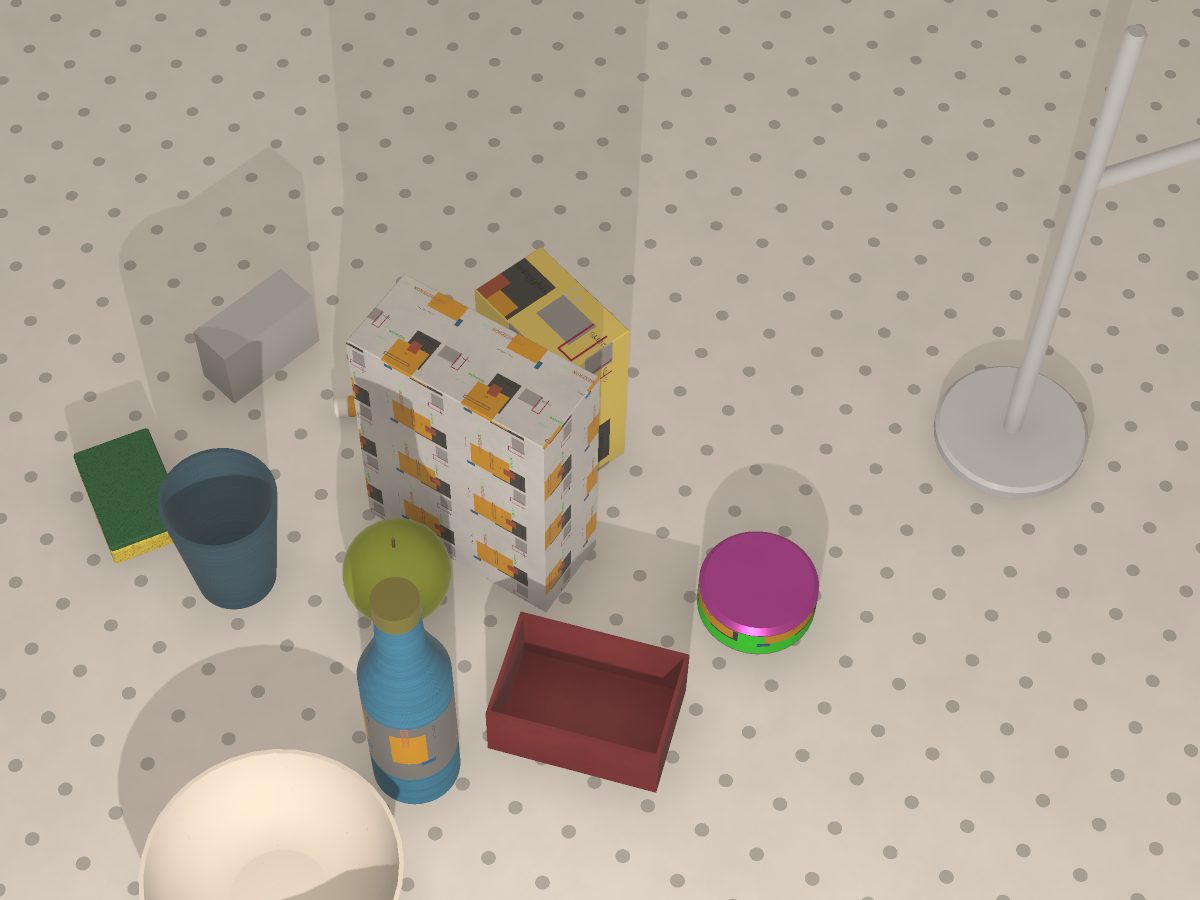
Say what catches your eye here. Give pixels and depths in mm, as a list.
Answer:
- bottle (407, 699): 1339 mm
- block (257, 335): 1603 mm

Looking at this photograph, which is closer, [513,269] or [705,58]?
[513,269]

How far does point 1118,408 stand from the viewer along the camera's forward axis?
1648mm

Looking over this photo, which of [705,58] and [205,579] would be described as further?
[705,58]

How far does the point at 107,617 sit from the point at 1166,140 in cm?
93.9

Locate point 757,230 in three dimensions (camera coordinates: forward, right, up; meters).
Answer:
(1.737, 0.127, 0.176)

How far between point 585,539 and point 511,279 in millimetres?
193

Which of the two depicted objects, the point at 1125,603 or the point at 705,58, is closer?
the point at 1125,603

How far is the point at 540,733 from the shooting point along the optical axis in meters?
1.44

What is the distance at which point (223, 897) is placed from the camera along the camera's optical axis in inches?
55.87

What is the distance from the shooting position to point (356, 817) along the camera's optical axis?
1430mm

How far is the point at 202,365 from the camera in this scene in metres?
1.64

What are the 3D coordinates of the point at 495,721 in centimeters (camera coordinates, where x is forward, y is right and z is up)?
(144.6, -7.0, -18.2)

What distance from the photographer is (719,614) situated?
150.6 centimetres

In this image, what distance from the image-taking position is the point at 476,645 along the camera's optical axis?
1.53 meters

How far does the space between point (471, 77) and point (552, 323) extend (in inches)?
16.10

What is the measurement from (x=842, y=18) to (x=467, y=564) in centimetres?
62.9

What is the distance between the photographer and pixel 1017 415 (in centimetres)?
159.6
